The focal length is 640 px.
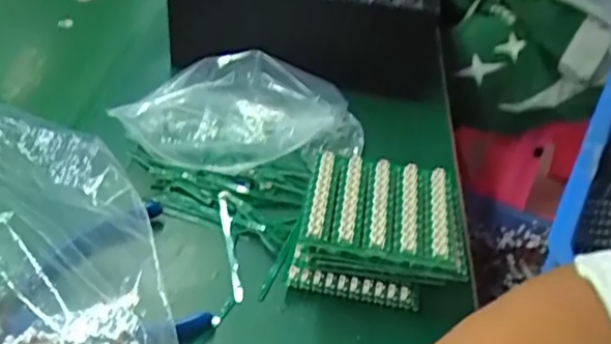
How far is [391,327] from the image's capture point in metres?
0.375

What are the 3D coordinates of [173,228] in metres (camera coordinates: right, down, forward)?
(-0.090, 0.038, 0.434)

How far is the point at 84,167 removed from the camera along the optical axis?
1.175 ft

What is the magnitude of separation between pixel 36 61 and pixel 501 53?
105.1 centimetres

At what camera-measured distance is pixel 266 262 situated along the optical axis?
0.409 m

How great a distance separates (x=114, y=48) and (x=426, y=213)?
44.62 inches

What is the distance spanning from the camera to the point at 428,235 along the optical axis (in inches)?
14.80

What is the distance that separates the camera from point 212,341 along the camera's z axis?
1.201ft

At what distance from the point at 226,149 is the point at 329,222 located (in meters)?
0.125

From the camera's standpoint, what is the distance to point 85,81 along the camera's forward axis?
1464 mm

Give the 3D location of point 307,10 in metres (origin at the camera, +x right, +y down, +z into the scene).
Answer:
(0.002, -0.169, 0.673)

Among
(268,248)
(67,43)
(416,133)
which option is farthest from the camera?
(67,43)

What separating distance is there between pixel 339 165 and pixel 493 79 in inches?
36.09

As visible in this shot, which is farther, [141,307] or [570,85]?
[570,85]

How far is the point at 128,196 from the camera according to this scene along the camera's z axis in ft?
1.256

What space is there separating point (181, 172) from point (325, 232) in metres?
0.141

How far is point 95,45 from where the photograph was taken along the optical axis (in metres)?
1.400

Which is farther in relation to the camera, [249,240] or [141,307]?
[249,240]

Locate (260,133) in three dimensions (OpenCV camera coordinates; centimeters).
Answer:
(-3.4, -2.9, 47.9)

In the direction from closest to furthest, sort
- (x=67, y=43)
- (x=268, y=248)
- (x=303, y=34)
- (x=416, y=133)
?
(x=268, y=248) < (x=416, y=133) < (x=303, y=34) < (x=67, y=43)

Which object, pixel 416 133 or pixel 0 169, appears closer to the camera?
pixel 0 169

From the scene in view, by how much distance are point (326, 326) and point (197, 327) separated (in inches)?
2.93

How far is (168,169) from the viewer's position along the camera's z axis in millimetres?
465
